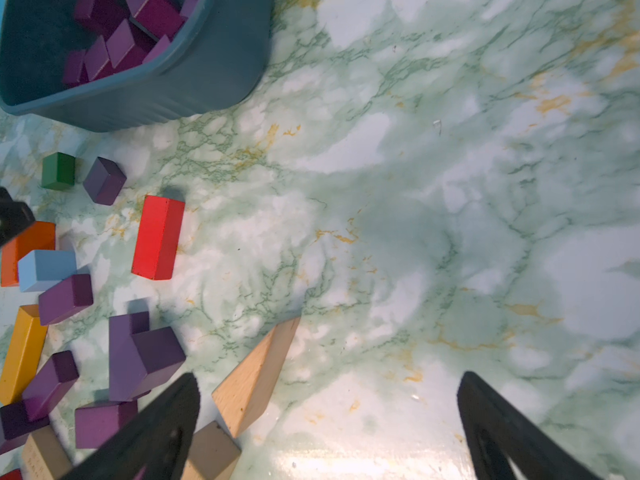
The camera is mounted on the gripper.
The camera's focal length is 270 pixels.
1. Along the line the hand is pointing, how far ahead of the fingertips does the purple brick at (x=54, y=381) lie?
About 0.093 m.
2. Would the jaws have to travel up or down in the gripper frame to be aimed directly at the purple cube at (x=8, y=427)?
Go down.
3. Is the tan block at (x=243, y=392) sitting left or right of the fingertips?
I'm going with left.
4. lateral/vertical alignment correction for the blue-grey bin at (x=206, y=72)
I'd say 0.072 m left and 0.098 m up.
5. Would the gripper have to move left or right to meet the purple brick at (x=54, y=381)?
Hmm, left.
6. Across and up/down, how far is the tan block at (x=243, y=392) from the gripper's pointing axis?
Move the gripper 0.043 m left and 0.049 m down.
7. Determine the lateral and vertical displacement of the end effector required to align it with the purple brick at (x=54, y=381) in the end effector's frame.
Go 0.237 m left and 0.125 m down.
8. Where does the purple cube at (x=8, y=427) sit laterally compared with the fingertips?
0.279 m left, more or less.
